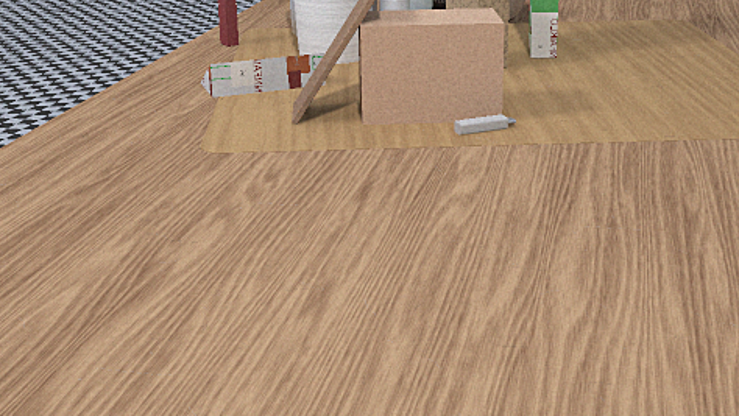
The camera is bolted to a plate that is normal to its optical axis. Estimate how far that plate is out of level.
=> ~68 deg
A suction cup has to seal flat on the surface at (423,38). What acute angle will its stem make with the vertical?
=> ~90 deg
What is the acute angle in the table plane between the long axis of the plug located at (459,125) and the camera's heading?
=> ~69 deg
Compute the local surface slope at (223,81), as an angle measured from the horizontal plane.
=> ~90 deg
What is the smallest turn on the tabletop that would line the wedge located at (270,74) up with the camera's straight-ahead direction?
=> ~71 deg
